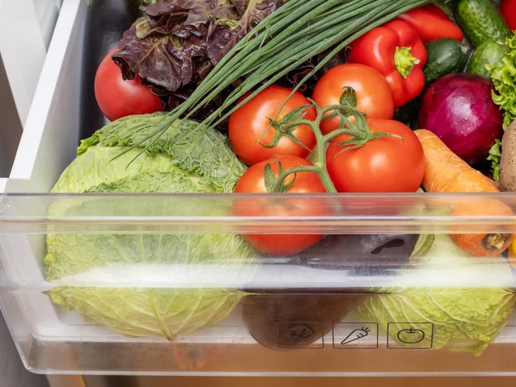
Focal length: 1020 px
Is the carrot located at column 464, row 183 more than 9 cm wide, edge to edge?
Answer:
nope
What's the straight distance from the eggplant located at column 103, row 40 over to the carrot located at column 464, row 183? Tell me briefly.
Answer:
About 31.8 cm apart.
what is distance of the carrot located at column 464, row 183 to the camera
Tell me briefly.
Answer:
Looks like 76.6 cm.
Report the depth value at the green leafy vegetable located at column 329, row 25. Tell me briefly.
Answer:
About 79.8 cm.
